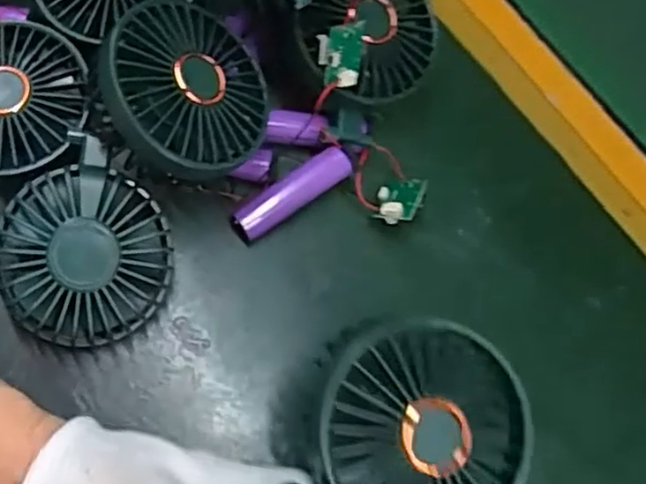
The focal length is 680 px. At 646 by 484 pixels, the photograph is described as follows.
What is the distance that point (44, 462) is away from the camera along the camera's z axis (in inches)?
9.98

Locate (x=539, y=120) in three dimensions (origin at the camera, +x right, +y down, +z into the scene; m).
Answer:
(0.119, -0.072, 0.427)

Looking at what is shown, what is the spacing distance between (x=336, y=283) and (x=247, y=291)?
4.7cm

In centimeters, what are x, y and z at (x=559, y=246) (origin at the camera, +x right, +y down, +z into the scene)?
(12.1, 0.0, 40.7)

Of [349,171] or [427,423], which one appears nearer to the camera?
[427,423]

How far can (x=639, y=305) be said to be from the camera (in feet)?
1.324

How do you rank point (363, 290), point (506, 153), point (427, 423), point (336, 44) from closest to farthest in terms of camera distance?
1. point (427, 423)
2. point (336, 44)
3. point (363, 290)
4. point (506, 153)

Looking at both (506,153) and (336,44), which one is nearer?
(336,44)

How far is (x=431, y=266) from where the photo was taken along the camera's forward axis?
15.12 inches

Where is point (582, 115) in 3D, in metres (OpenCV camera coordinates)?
(0.142, -0.075, 0.429)

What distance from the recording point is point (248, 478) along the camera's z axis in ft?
0.951

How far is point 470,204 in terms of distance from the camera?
0.398 m

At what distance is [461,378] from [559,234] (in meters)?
0.153

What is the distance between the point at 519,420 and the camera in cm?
30.1

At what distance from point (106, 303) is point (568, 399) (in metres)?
0.232

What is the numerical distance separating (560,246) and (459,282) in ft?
0.212

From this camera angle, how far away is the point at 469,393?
291 millimetres

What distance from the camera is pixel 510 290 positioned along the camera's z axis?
0.388 meters

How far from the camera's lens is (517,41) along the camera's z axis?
0.437 m

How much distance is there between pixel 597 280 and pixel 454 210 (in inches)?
3.18

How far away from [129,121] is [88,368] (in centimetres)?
13.2

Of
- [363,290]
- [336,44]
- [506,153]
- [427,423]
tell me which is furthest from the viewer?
[506,153]

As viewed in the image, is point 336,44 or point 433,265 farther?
point 433,265
